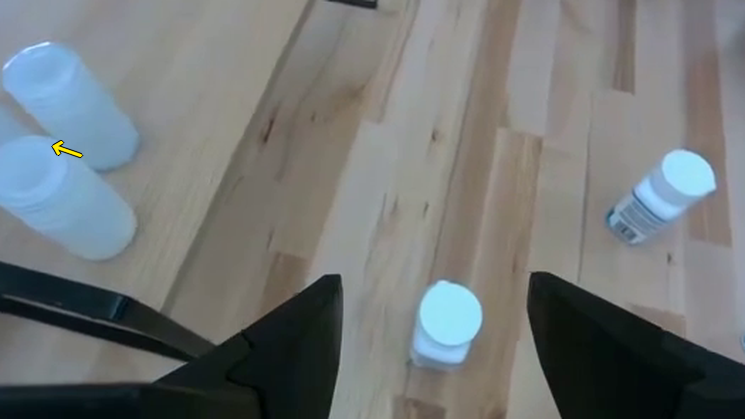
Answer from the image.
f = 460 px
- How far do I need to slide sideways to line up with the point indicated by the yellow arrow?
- Left by 14.7 cm.
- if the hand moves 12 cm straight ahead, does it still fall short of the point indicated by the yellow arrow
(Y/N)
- N.
